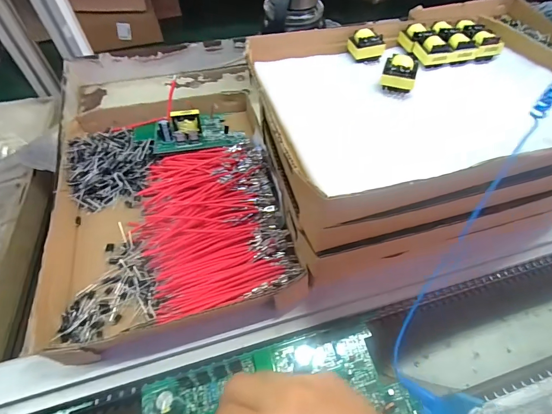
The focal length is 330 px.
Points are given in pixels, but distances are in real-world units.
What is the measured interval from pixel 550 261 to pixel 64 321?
498 millimetres

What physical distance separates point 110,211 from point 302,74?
10.45 inches

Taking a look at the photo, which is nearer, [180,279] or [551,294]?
[180,279]

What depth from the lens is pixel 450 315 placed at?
0.399 meters

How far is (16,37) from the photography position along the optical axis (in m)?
0.724

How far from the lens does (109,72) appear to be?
21.55 inches

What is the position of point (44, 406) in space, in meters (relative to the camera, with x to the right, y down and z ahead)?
(-0.184, 0.160, 0.288)

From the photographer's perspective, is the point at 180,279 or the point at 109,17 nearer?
the point at 180,279

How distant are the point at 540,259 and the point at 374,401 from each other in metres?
0.244

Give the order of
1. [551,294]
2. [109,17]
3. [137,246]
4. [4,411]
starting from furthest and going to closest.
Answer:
1. [109,17]
2. [551,294]
3. [137,246]
4. [4,411]

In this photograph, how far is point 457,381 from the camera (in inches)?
14.52

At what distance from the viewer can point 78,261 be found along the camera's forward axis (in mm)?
364

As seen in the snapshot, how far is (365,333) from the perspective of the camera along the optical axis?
0.305 meters

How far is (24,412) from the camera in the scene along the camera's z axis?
0.935 ft

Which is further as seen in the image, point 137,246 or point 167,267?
point 137,246

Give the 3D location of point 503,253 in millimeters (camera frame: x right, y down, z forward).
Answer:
(252, 51, 341)

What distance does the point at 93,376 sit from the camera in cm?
29.6

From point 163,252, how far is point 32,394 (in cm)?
14.3

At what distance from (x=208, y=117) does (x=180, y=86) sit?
117 mm

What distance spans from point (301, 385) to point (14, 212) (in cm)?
58.1

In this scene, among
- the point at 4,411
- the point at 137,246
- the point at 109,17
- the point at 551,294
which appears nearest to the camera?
the point at 4,411

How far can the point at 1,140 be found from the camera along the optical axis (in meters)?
0.696

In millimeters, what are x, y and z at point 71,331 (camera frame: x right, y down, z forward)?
(-177, 109, 311)
